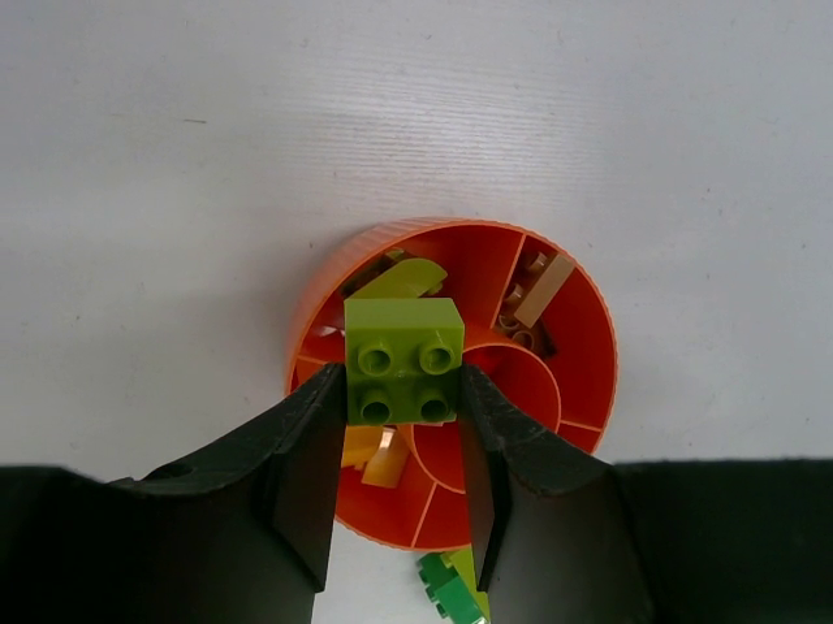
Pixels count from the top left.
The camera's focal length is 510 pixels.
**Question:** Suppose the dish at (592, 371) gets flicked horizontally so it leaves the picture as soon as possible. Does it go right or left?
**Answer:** Right

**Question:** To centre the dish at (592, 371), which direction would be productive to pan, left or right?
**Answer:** Right

